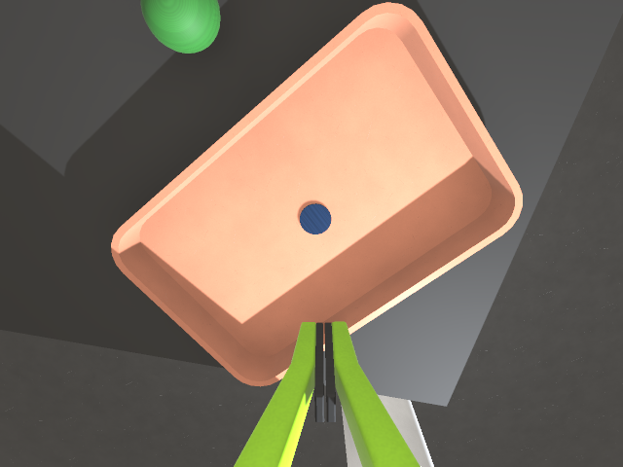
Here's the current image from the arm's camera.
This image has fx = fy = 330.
(1) Which one is closer to the lens, the ball located at (183,22) or the tray located at (343,157), in this image?
Solution: the ball
(2) Compared with the point at (621,235), is the coin located at (315,219) closer to the camera? (yes/no)
Solution: yes
(3) Between the point at (189,173) and the point at (271,265), which is nearer the lens?
Solution: the point at (189,173)
